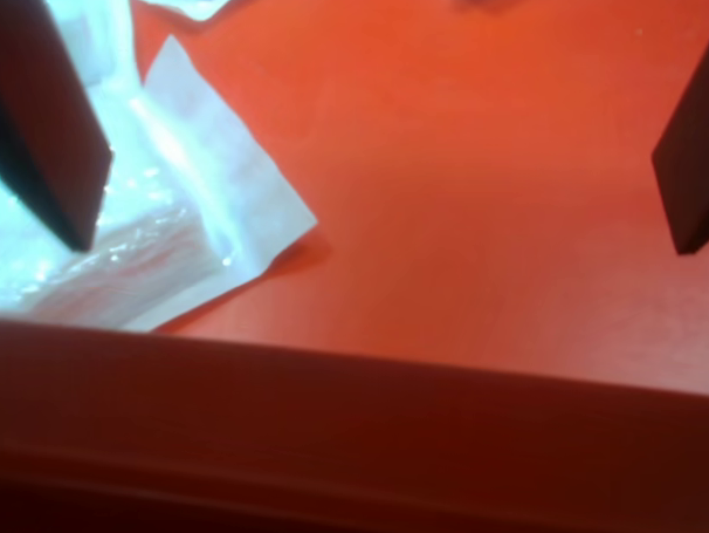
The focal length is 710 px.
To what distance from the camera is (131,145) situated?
169 millimetres

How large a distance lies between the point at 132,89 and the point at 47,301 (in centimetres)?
8.0

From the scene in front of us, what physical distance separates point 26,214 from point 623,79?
0.163 metres

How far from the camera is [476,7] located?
0.741 feet

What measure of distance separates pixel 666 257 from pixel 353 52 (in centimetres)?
10.9

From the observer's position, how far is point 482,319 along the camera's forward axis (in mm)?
170

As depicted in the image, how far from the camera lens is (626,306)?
0.169 meters

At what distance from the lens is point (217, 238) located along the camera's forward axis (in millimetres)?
179

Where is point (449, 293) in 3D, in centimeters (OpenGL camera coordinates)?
(2.3, -0.7, -17.4)

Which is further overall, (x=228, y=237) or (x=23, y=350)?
(x=228, y=237)

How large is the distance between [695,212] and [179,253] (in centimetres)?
11.3

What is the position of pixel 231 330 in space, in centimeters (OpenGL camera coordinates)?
(-3.0, -1.6, -17.3)

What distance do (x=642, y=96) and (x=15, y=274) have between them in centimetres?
16.9

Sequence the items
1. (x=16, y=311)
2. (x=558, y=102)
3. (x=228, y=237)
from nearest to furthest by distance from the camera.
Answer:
(x=16, y=311) < (x=228, y=237) < (x=558, y=102)

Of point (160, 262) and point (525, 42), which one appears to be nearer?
point (160, 262)

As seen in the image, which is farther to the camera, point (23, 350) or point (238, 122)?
point (238, 122)

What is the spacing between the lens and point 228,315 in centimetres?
17.5

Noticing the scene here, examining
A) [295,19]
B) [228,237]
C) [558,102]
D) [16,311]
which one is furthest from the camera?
[295,19]

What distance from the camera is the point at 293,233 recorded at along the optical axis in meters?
0.178

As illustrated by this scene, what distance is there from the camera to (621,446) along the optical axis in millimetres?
74

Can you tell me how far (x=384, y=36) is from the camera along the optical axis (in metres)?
0.222

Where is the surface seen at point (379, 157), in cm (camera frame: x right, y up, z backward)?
(0.7, 3.0, -19.8)

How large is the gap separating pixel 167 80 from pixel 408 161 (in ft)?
0.230
